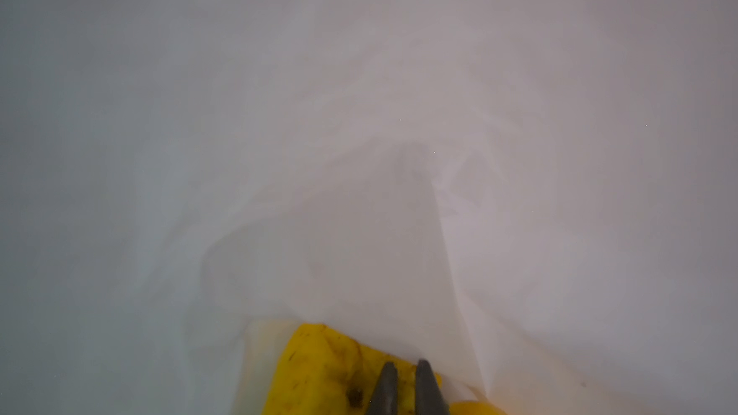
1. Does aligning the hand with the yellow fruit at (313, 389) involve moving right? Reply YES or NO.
NO
